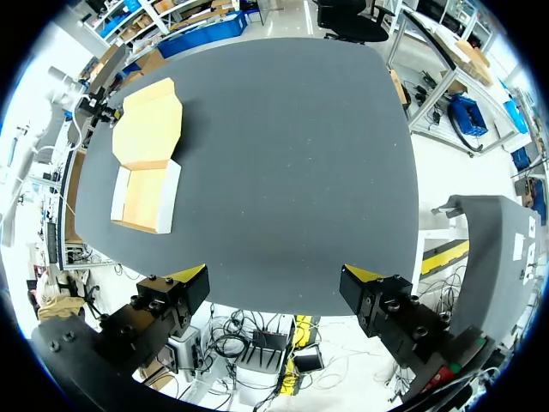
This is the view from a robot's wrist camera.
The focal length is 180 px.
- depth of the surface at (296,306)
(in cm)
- 27.1 centimetres
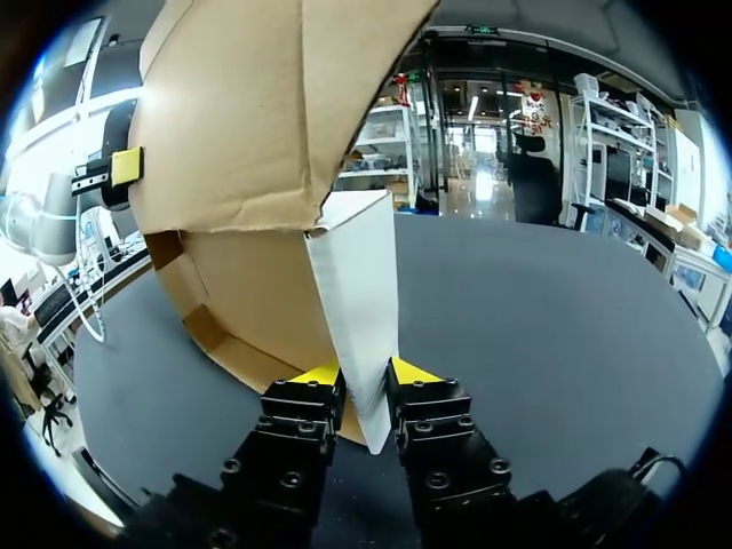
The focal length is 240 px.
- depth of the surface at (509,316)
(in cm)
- 20.7 centimetres
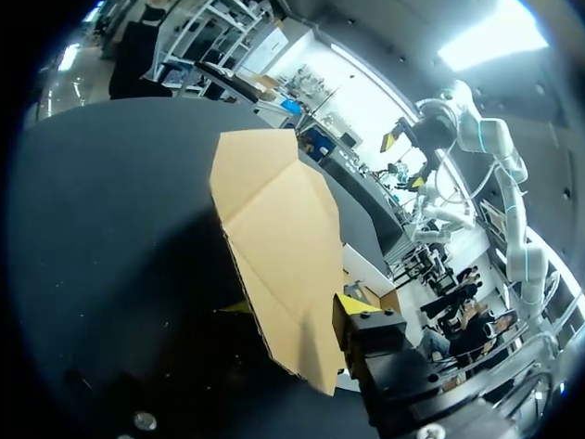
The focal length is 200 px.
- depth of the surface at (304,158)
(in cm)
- 64.8 centimetres
